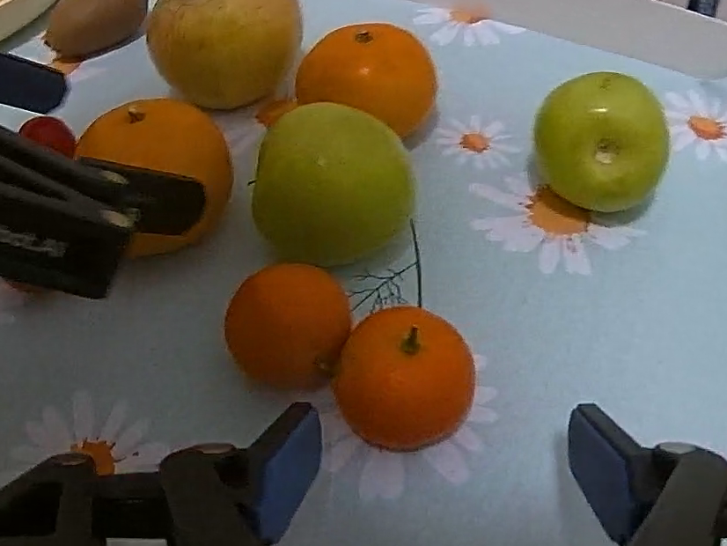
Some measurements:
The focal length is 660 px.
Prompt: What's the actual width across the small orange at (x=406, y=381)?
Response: approx. 0.038 m

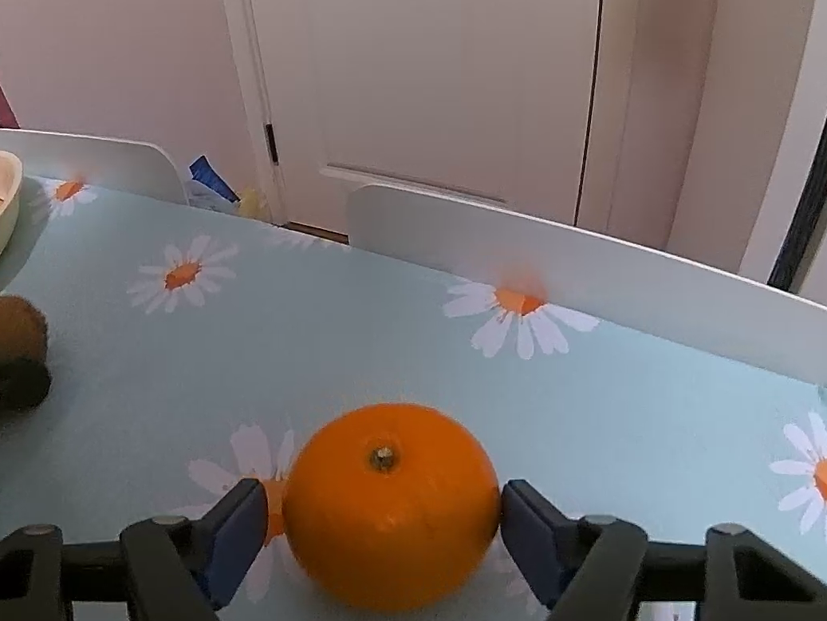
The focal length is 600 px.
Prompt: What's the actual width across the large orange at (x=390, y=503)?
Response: approx. 0.048 m

